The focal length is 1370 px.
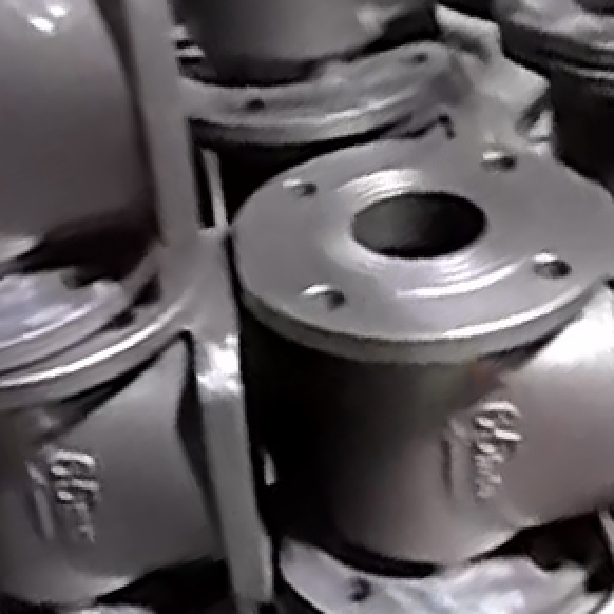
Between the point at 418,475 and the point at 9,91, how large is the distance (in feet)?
0.874

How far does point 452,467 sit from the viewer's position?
64.7cm

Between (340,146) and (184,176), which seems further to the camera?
(340,146)

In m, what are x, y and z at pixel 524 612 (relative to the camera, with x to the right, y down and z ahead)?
(0.109, 0.153, 0.688)

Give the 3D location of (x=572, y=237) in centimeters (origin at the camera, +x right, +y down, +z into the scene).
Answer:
(12.1, -3.2, 62.2)

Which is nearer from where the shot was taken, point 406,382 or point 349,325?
point 349,325

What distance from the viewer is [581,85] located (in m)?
0.766

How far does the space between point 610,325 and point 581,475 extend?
8.0 centimetres

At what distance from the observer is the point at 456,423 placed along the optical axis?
2.085 ft

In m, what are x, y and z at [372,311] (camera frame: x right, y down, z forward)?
(0.028, 0.002, 0.584)

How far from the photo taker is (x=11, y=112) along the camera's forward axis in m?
0.542

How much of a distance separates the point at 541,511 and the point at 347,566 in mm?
107

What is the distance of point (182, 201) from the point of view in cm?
58.2

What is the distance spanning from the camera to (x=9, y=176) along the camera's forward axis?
551 millimetres

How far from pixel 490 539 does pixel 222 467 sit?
151 millimetres

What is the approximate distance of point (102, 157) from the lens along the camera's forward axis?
0.555 meters

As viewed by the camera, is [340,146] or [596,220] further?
[340,146]

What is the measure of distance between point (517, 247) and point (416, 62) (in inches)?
7.35

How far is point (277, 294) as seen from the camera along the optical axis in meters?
0.607

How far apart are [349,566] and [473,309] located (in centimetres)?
19.2

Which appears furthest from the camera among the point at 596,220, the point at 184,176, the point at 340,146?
the point at 340,146

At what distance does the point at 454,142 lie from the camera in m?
0.765

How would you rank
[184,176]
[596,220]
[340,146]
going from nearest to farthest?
[184,176] → [596,220] → [340,146]
